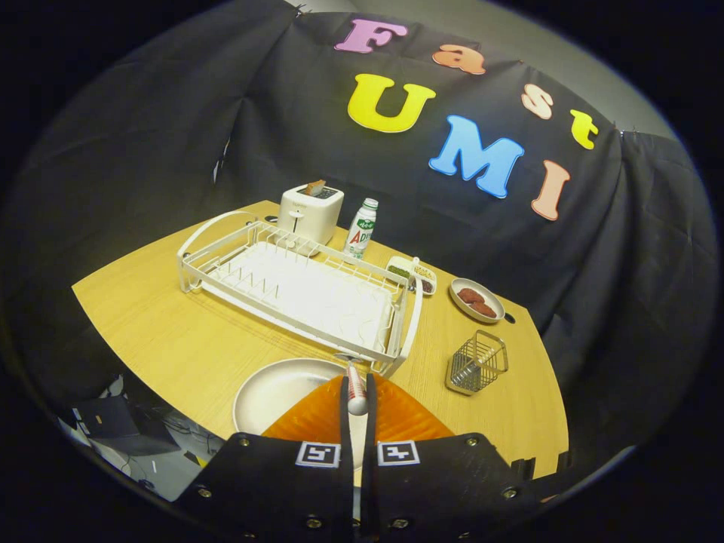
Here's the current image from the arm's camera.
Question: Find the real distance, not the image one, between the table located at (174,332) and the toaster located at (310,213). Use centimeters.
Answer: 39.9 centimeters

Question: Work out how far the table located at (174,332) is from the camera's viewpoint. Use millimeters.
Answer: 298 millimeters

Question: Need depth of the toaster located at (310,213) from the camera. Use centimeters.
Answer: 53.9 centimeters

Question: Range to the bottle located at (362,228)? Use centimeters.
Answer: 59.7 centimeters

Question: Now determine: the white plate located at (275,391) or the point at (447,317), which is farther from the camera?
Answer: The point at (447,317)

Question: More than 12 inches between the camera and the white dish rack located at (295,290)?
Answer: Yep

